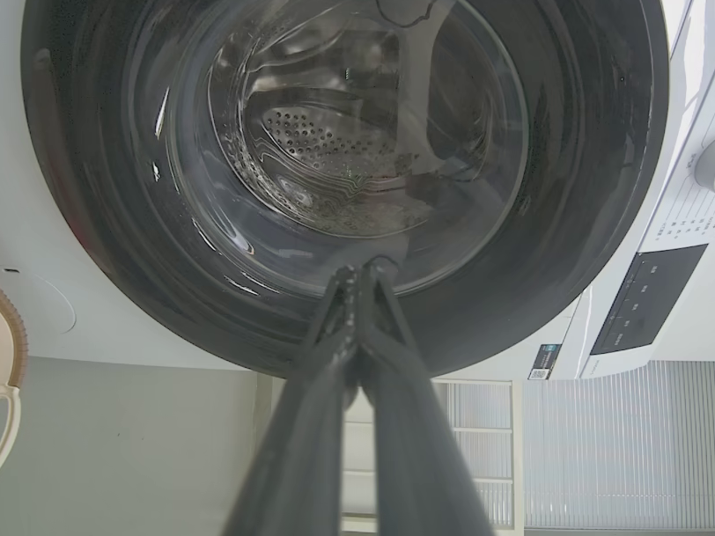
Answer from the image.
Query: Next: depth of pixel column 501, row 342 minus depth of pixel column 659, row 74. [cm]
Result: 15
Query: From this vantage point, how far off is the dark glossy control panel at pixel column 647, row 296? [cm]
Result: 48
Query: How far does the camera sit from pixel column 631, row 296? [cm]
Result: 47
